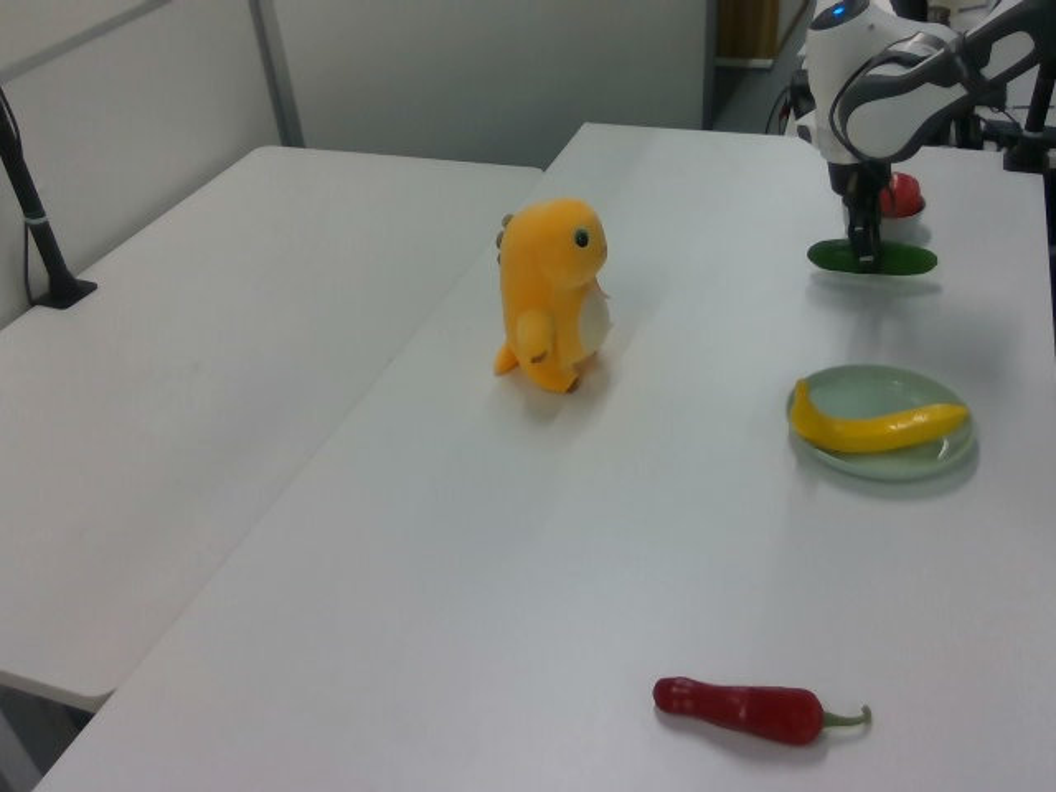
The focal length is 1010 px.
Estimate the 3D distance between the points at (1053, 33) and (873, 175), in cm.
32.3
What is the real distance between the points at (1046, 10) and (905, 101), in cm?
15.4
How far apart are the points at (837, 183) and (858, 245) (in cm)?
8.4
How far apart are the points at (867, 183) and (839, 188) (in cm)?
3.7
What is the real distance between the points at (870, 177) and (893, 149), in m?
0.170
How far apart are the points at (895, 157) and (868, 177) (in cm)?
15.7
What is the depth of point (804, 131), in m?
1.295
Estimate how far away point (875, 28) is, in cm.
112.8
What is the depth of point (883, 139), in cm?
108.4
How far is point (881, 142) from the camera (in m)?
1.088
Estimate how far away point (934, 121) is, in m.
1.053
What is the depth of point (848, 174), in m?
1.260
